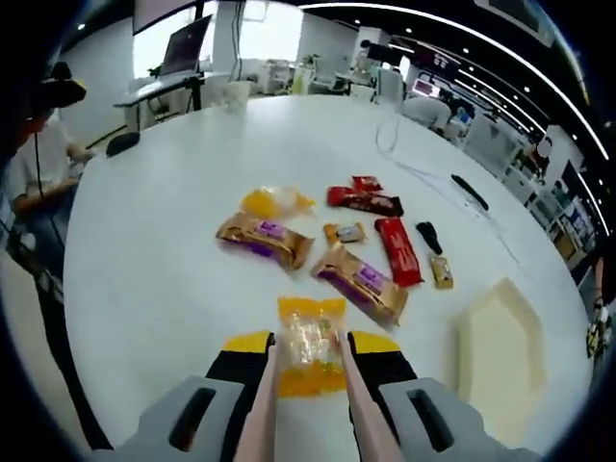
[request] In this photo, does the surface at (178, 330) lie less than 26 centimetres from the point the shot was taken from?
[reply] Yep.
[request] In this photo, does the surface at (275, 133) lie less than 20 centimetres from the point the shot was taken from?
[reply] Nope.
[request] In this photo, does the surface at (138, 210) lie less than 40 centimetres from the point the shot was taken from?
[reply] Yep.
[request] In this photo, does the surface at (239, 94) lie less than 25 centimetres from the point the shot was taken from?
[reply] Nope.
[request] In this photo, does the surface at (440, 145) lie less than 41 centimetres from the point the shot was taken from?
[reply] Nope.
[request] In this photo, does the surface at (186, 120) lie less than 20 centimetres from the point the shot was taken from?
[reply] Nope.
